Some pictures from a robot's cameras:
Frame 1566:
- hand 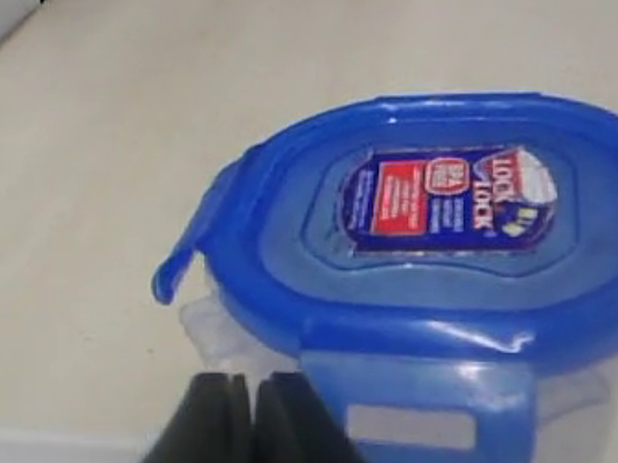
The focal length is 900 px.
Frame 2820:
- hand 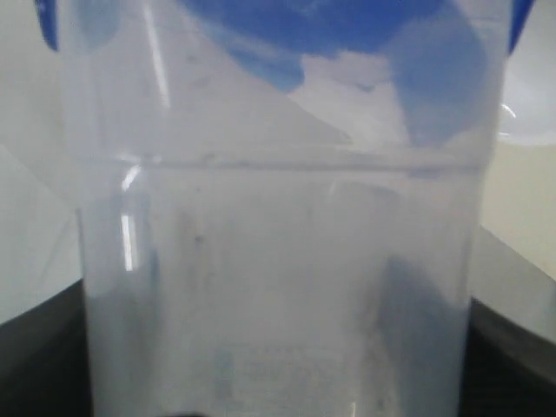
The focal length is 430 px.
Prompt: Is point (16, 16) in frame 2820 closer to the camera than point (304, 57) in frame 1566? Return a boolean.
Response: True

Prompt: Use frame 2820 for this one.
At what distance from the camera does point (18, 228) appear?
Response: 300 mm

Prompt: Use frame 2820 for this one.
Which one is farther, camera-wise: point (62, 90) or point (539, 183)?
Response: Point (62, 90)

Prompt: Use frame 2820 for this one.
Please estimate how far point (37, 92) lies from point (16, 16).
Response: 60 mm

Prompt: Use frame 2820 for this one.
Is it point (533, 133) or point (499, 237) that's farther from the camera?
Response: Point (499, 237)

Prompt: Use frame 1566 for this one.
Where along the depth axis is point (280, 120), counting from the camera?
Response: 574 mm

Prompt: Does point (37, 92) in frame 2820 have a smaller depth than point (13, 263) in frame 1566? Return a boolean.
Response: True

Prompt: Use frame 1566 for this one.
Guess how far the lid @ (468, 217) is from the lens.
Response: 153 mm

